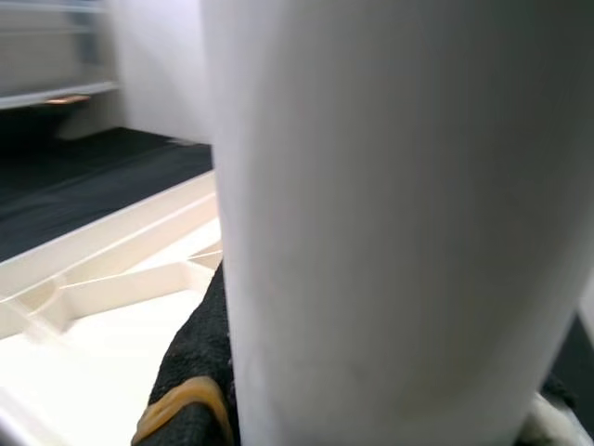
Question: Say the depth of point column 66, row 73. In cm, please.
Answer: 78.4 centimetres

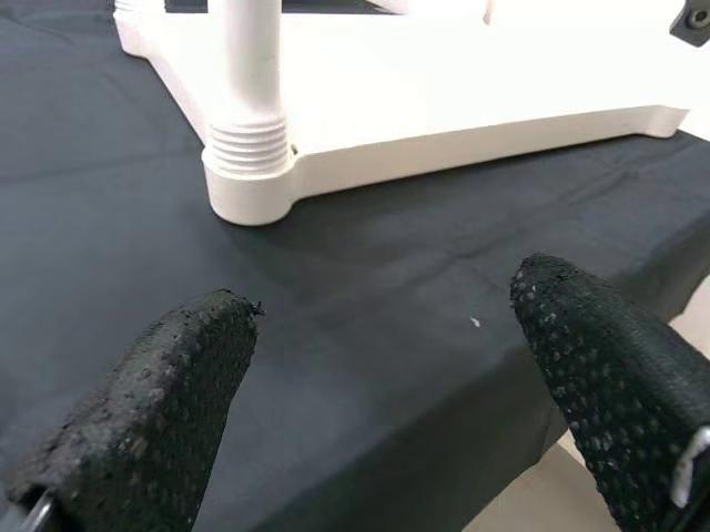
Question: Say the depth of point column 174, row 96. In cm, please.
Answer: 40.1 centimetres

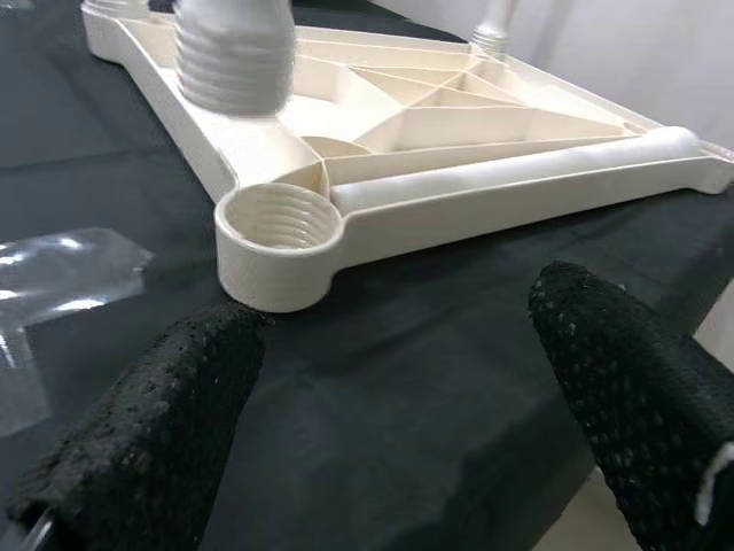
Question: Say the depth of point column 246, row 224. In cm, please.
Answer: 21.0 centimetres

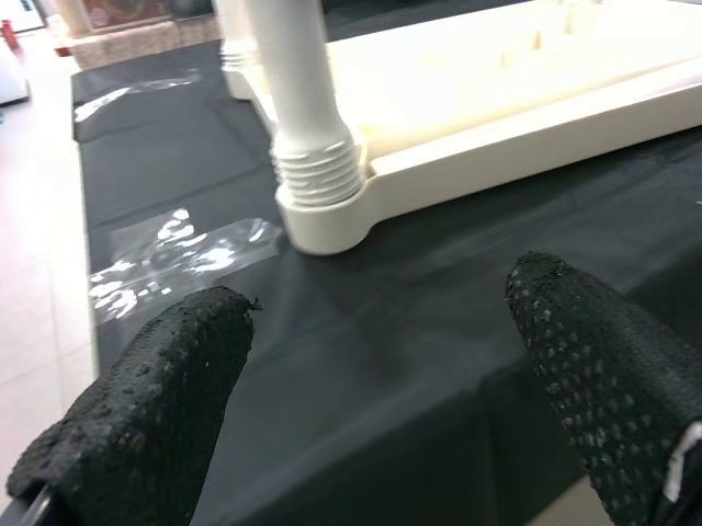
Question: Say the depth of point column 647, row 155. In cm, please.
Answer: 29.0 centimetres

